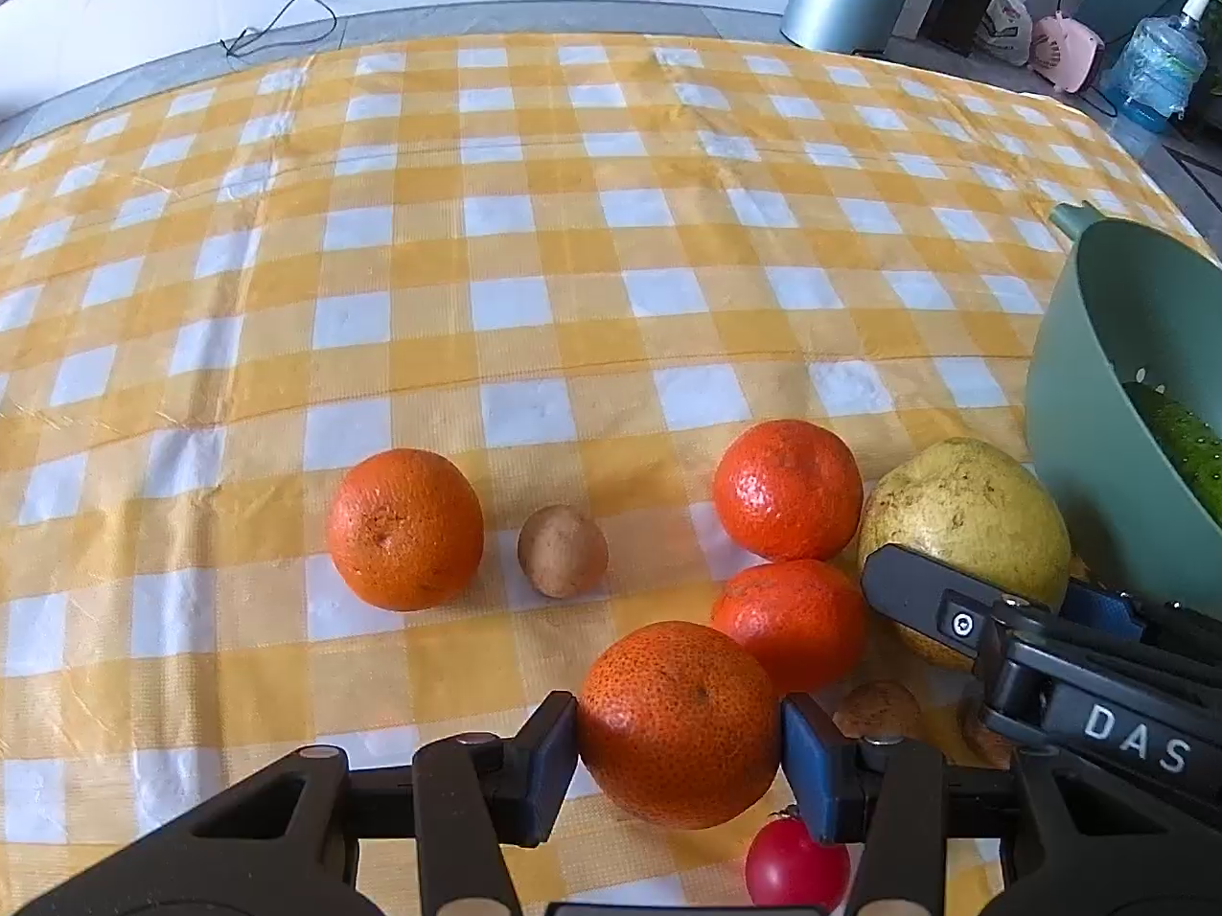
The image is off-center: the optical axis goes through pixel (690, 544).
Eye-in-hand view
- With the camera at the origin and axes x right, y forward, z up, what are the coordinates of the small tan longan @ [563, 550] in inches?
= [-1.3, 7.8, -0.1]
